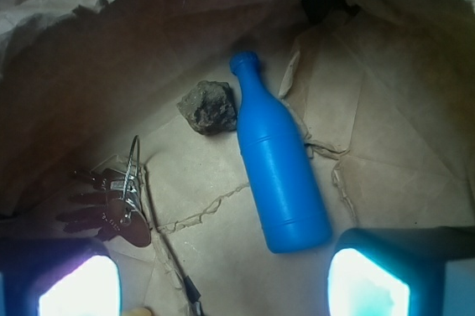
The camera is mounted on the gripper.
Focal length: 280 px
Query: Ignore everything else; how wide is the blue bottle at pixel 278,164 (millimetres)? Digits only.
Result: 31
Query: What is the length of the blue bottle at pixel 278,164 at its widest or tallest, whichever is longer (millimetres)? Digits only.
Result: 107
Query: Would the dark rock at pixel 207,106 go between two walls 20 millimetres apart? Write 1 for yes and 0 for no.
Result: 0
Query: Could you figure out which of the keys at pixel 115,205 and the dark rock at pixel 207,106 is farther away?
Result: keys
